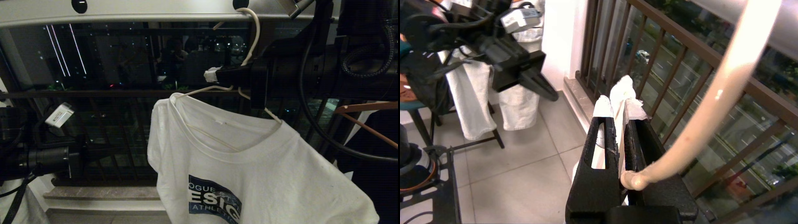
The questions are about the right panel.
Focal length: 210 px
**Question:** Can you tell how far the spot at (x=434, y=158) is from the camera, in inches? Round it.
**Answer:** 18 inches, roughly.

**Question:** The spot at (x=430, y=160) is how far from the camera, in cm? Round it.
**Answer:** The camera is 44 centimetres from the spot at (x=430, y=160).

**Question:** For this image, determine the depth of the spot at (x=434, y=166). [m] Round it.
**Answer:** It's 0.45 metres away.

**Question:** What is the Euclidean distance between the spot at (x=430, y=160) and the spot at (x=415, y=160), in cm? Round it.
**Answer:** ~5 centimetres

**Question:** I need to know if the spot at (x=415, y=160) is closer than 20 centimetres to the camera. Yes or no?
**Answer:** no

